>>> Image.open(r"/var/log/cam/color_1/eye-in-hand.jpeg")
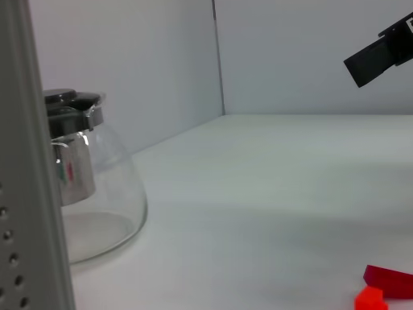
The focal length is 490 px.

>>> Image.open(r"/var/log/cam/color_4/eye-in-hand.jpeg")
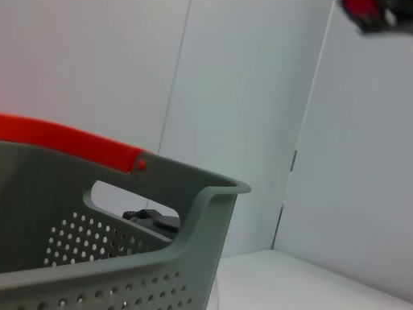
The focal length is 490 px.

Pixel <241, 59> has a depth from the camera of 75.1 cm.
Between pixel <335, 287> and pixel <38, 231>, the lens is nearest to pixel <38, 231>.
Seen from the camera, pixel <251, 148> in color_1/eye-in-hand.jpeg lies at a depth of 63.0 cm.
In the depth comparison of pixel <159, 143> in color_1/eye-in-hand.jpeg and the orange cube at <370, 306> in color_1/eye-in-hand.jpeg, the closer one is the orange cube at <370, 306> in color_1/eye-in-hand.jpeg.
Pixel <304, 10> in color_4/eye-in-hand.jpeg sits 86.8 cm from the camera.
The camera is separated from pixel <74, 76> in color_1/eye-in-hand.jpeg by 57.4 cm.
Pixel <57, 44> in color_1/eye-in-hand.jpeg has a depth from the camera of 55.0 cm.
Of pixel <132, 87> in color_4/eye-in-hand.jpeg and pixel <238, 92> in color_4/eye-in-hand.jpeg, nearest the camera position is pixel <132, 87> in color_4/eye-in-hand.jpeg.
